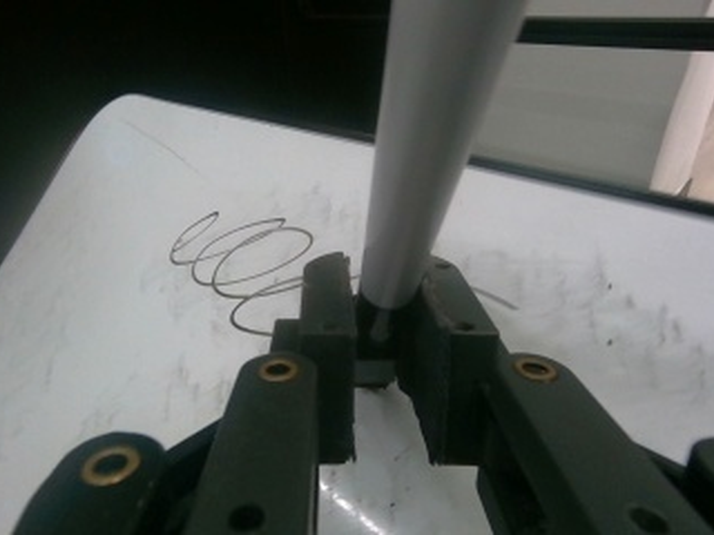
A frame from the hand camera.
Report the point-to-point distance between pixel [50, 435] and pixel [36, 85].
[1] 0.764m
[2] 0.493m
[3] 1.184m
Answer: 2
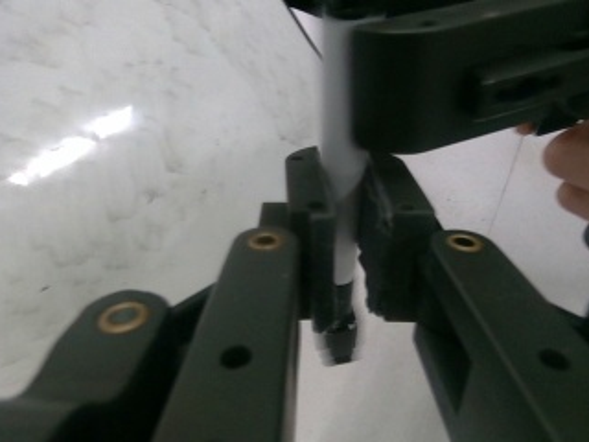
Report the point-to-point distance between pixel [214, 304] and pixel [580, 83].
[1] 0.162m
[2] 0.229m
[3] 0.115m
[4] 0.081m
Answer: 4
